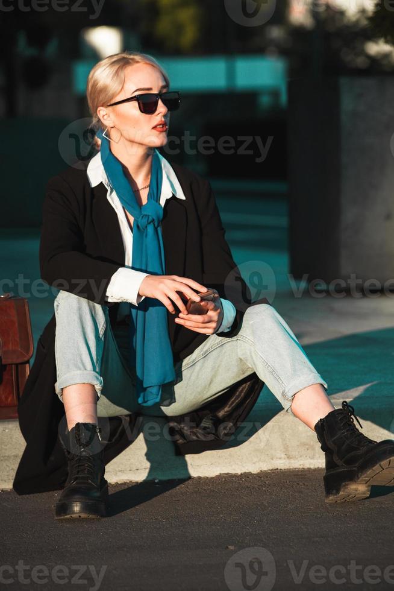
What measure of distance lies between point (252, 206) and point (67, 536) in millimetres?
36008

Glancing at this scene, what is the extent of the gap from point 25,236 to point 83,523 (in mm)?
18121

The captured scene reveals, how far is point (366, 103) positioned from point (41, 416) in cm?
830

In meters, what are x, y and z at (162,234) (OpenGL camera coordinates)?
(-0.13, 0.23, -7.71)

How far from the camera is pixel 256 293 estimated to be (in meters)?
15.1

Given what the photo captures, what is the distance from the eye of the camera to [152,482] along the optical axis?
801 centimetres

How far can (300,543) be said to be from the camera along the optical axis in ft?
21.5

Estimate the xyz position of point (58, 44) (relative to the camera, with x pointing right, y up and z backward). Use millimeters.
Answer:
(-4463, 8080, -65687)

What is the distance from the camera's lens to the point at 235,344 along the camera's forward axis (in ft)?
24.0

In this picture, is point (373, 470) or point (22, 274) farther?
point (22, 274)

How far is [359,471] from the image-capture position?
666 centimetres

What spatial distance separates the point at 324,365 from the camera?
10156 millimetres

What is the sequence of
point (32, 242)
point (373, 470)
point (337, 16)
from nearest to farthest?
point (373, 470) < point (32, 242) < point (337, 16)

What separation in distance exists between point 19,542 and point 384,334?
226 inches

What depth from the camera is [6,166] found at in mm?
26781

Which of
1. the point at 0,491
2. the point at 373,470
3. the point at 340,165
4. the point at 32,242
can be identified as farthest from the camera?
the point at 32,242

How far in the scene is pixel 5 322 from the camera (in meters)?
7.80

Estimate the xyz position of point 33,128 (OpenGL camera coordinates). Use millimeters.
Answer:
(-2163, 2202, -26906)

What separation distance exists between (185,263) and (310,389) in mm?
1027

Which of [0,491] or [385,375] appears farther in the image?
[385,375]

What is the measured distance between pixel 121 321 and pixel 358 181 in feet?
25.6

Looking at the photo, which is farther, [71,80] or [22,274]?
[71,80]

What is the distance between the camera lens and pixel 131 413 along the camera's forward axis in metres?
7.70
